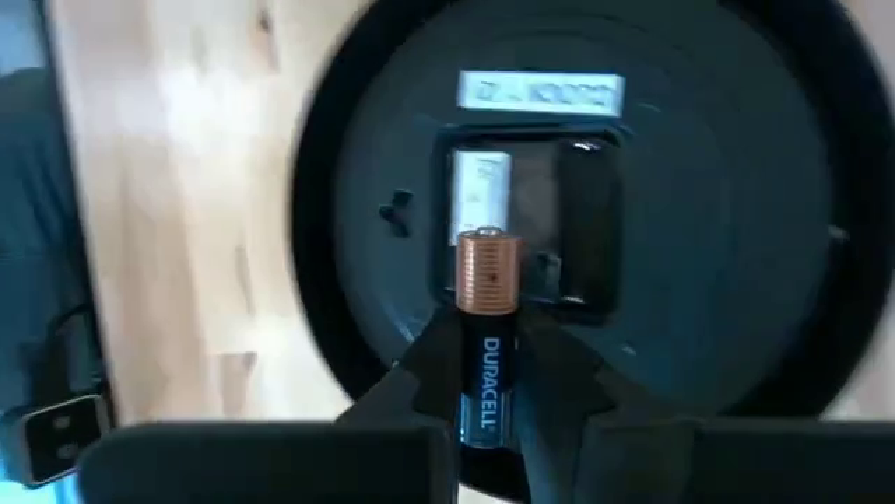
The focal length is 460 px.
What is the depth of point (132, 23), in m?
0.294
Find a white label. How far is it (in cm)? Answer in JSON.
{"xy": [533, 88], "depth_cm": 17.0}
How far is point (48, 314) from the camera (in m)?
0.305
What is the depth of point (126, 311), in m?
0.309
